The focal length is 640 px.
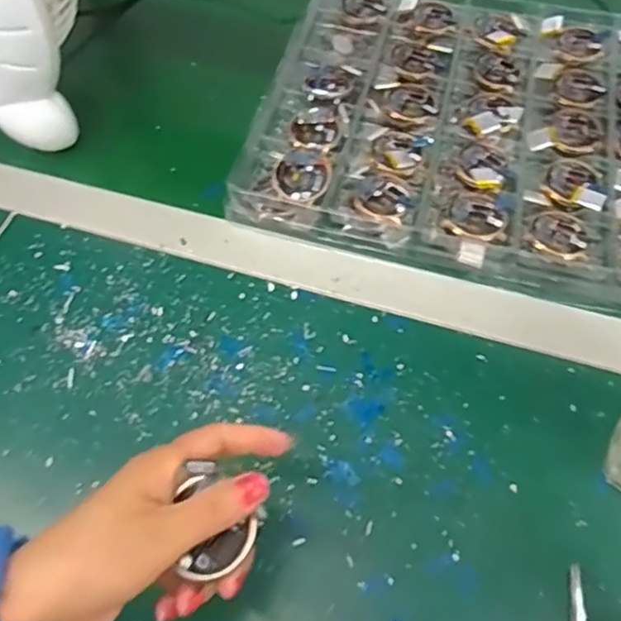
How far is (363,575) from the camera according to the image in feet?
1.282

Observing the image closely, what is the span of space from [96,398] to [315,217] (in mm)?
201

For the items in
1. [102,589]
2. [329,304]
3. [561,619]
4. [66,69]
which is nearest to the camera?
[102,589]

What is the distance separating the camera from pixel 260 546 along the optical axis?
1.316ft

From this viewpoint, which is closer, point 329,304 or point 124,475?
point 124,475

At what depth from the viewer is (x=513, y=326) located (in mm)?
453

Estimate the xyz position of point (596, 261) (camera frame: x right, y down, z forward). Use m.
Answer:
(0.206, -0.037, 0.453)

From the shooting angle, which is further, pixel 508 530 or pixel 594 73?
pixel 594 73

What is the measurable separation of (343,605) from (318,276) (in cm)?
20.9

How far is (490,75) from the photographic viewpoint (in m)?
0.548

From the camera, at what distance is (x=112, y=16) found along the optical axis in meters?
0.650

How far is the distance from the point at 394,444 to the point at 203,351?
144 mm

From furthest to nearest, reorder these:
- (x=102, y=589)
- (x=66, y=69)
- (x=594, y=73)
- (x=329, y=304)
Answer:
(x=66, y=69)
(x=594, y=73)
(x=329, y=304)
(x=102, y=589)

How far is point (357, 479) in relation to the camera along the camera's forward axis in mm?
414

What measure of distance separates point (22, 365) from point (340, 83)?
335 millimetres

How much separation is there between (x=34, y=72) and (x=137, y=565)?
0.361 metres

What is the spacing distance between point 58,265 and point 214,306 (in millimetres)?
125

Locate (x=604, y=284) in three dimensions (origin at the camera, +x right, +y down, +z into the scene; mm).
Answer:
(209, -21, 447)

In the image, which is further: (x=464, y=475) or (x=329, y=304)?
(x=329, y=304)

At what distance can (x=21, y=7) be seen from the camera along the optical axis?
420 millimetres

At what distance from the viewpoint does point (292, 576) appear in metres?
0.395

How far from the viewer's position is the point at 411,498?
40.7 cm

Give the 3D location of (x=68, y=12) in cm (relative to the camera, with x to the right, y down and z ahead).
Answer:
(-20.2, -24.9, 50.6)
